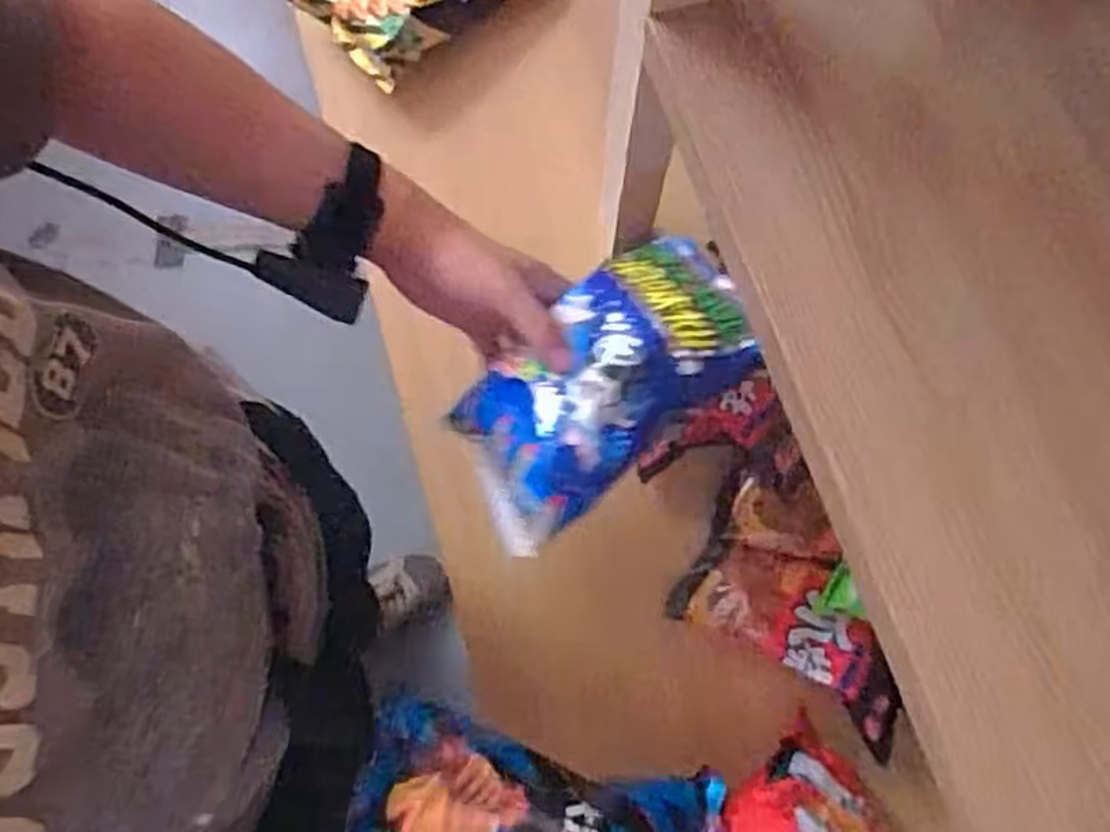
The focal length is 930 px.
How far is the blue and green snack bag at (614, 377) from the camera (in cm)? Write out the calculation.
Endpoints: (483, 484), (729, 275)
Real size ~ 19.7 cm
Size in pixels = sqrt((729 - 483)**2 + (484 - 275)**2) = 323 px
Depth = focal length * real size / size in pixels = 930 * 19.7 / 323 = 56.7 cm
